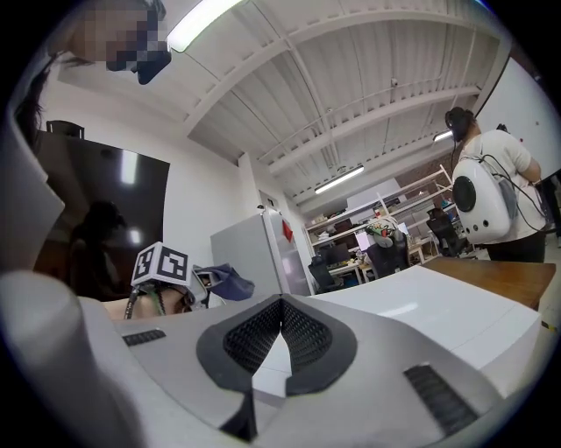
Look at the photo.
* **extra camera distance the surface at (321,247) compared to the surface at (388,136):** 1.65 metres.
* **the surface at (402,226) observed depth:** 1.83 metres.
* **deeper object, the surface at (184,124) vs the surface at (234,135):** The surface at (234,135).
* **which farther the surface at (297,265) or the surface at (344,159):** The surface at (344,159).
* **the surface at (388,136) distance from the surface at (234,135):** 3.18 metres.
